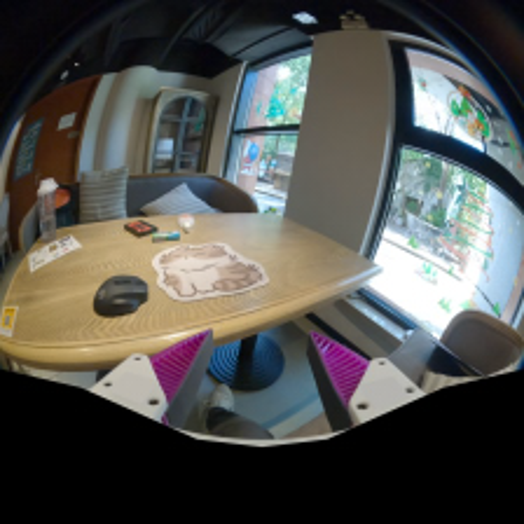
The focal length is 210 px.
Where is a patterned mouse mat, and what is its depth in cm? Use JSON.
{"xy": [209, 270], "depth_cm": 45.5}
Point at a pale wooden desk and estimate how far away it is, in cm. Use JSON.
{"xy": [281, 277], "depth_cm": 48.6}
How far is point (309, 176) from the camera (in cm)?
131.0
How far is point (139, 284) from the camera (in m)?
0.32
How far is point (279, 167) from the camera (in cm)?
176.5
